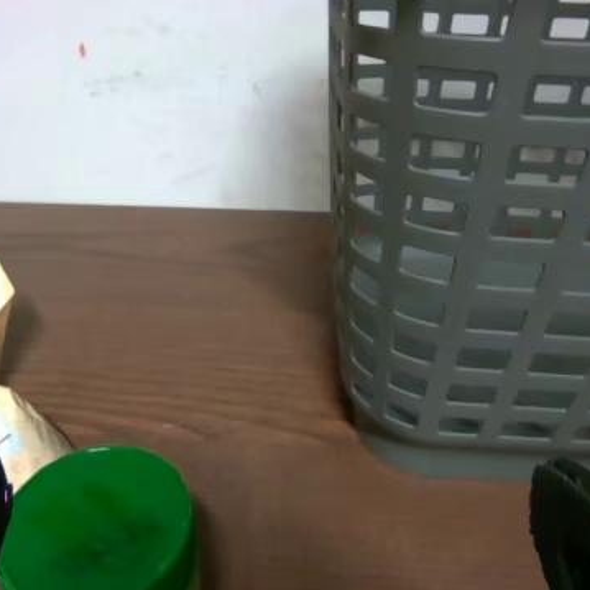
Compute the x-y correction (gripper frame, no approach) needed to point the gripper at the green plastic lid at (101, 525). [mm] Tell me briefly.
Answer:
The gripper should go 57mm left and 76mm down.
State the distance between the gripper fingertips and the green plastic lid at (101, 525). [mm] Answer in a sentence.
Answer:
Distance from the claw tips to the green plastic lid at (101, 525) is estimated at 110mm.
